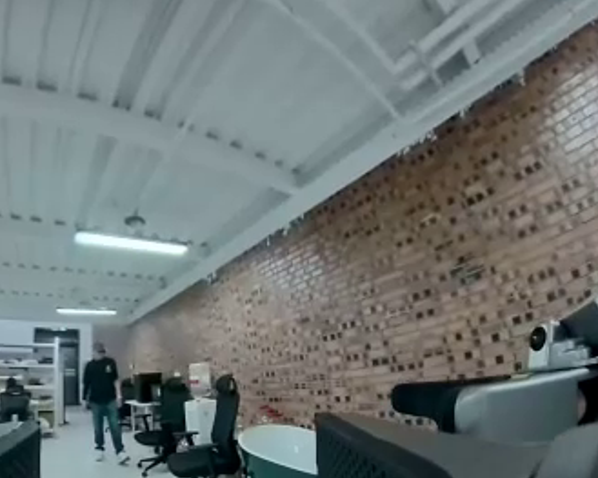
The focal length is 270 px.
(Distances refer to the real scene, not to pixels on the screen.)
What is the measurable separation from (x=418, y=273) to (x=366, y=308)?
0.458 metres

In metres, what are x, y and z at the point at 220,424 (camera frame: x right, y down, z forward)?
(-0.559, 1.582, 1.968)

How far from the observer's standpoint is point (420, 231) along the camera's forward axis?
2026 mm

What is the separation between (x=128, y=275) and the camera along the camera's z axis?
13.524 ft

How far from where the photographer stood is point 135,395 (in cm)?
362.8

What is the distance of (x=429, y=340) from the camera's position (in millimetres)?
1818

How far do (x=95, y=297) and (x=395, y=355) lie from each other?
18.451 ft

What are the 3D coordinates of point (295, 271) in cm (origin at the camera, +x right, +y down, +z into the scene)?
(-2.8, 30.5, 266.7)

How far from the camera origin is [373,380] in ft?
6.436

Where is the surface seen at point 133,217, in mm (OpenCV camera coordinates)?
(-1430, -240, 2148)

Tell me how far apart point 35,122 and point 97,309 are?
458.3 centimetres

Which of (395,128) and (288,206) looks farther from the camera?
(288,206)

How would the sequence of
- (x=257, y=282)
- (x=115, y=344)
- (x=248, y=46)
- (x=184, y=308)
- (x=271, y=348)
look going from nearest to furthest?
(x=248, y=46), (x=271, y=348), (x=257, y=282), (x=184, y=308), (x=115, y=344)

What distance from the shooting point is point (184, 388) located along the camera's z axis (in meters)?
3.114

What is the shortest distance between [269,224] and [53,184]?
2234mm

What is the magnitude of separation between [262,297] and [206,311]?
112.4 centimetres

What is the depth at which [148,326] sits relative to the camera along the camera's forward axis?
4.749 meters

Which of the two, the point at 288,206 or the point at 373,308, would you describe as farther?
the point at 288,206

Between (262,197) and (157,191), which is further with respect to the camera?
(262,197)

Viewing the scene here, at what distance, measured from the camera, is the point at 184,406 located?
2882 millimetres

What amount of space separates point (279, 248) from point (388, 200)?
1.144 m

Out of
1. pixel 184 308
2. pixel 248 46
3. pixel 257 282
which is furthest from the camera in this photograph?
pixel 184 308

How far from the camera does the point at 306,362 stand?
2.355m
